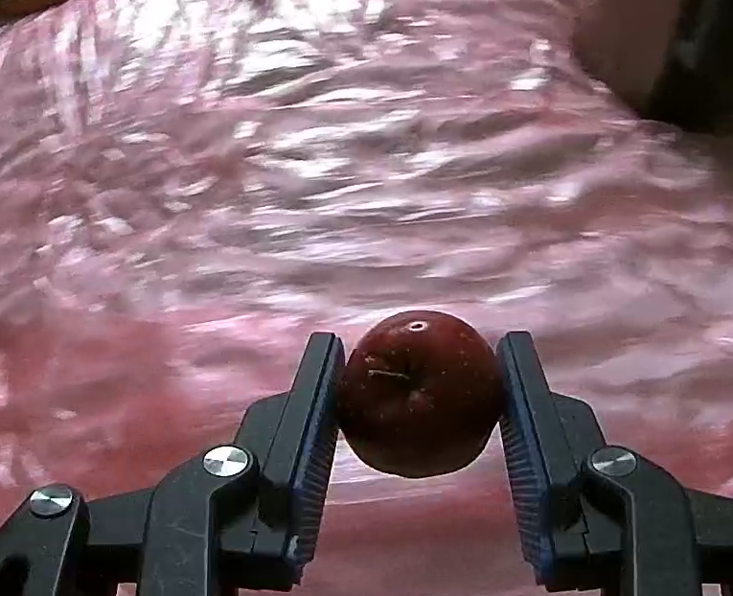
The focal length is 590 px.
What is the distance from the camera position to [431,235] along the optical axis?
0.26 m

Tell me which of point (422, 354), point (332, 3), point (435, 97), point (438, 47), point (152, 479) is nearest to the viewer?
point (422, 354)

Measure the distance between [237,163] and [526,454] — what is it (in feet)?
0.81

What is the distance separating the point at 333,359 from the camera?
4.46 inches

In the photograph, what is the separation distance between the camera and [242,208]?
27.5cm

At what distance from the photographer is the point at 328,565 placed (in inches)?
6.68

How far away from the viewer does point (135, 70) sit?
34.7 cm

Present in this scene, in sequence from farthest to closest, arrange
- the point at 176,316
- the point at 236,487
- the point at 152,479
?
the point at 176,316, the point at 152,479, the point at 236,487

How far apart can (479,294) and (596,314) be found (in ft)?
0.16

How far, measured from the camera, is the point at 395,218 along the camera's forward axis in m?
0.26

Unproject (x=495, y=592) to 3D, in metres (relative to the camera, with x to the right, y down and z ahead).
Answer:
(0.037, 0.091, 0.161)

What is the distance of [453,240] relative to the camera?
0.826ft

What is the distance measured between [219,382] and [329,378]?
0.11 meters

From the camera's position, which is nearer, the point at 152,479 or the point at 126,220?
the point at 152,479

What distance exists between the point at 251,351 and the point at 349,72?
0.643 ft

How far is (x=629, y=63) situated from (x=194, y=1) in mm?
322

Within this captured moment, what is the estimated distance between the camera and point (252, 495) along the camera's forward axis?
0.260 ft

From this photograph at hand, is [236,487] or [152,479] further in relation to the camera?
[152,479]

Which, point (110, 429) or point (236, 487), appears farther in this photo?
point (110, 429)

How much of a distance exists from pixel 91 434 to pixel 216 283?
84 mm

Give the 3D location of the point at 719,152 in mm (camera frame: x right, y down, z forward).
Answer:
(203, -78, 288)

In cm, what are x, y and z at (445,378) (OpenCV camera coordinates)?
(1.4, 1.4, 10.3)

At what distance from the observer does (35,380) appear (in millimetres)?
219
